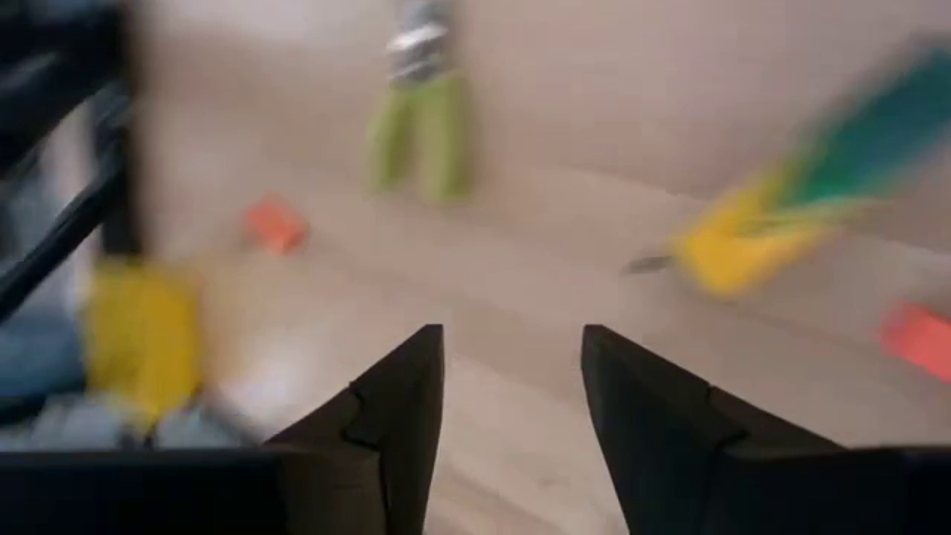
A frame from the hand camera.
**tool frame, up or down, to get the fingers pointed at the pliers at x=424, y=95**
up

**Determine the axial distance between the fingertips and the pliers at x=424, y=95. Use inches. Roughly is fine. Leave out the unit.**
9

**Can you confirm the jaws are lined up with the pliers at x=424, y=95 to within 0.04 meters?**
no

